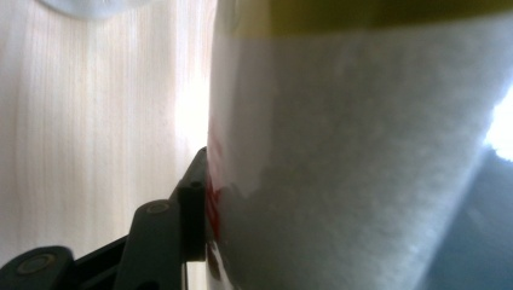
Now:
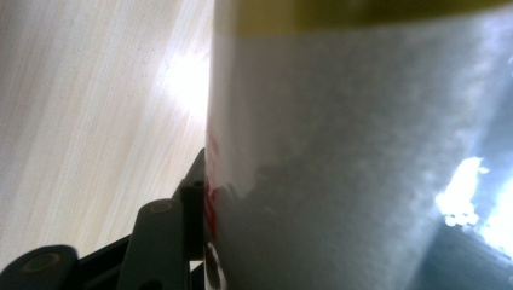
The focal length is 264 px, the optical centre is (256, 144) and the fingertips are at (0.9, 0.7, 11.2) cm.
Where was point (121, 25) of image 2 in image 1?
[132, 88]
